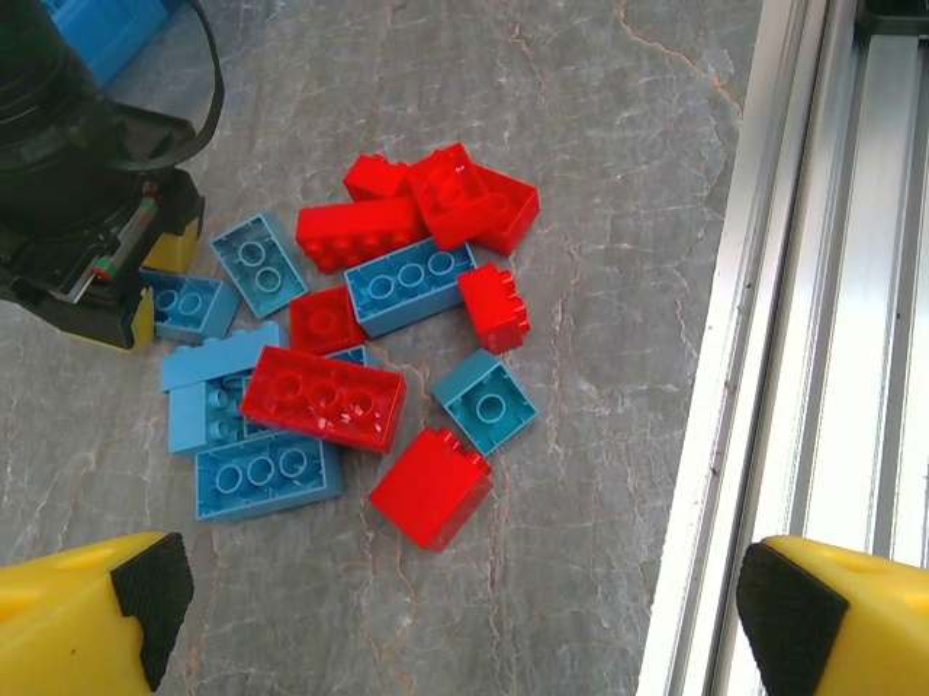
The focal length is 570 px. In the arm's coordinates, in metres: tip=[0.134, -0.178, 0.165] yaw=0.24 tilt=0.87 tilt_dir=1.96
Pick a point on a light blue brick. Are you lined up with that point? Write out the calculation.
Light blue brick: at (221, 355)
Going straight down, the gripper lands at: (535, 578)
Gap right in the picture ~ -0.143 m
Gap up in the picture ~ 0.101 m
Picture right, in the arm's axes = (cos(yaw), sin(yaw)) = (cos(0.24), sin(0.24)) = (0.971, 0.238)
Picture up, in the arm's axes = (-sin(yaw), cos(yaw)) = (-0.238, 0.971)
Move = gap right * picture right + gap up * picture up = -0.143 * (0.971, 0.238) + 0.101 * (-0.238, 0.971) = (-0.163, 0.064) m
New position = tip + move = (0.134, -0.178) + (-0.163, 0.064) = (-0.029, -0.114) m
Length of the move = sqrt((-0.163)**2 + 0.064**2) = 0.175 m
Lined up (within 0.02 m)? 0.175 >= 0.02, so no
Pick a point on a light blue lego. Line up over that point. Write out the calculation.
Light blue lego: at (404, 286)
Going straight down, the gripper lands at: (535, 578)
Gap right in the picture ~ -0.055 m
Gap up in the picture ~ 0.134 m
Picture right, in the arm's axes = (cos(yaw), sin(yaw)) = (cos(0.24), sin(0.24)) = (0.971, 0.238)
Picture up, in the arm's axes = (-sin(yaw), cos(yaw)) = (-0.238, 0.971)
Move = gap right * picture right + gap up * picture up = -0.055 * (0.971, 0.238) + 0.134 * (-0.238, 0.971) = (-0.085, 0.117) m
New position = tip + move = (0.134, -0.178) + (-0.085, 0.117) = (0.049, -0.061) m
Length of the move = sqrt((-0.085)**2 + 0.117**2) = 0.145 m
Lined up before moving (within 0.02 m)? 0.145 >= 0.02, so no
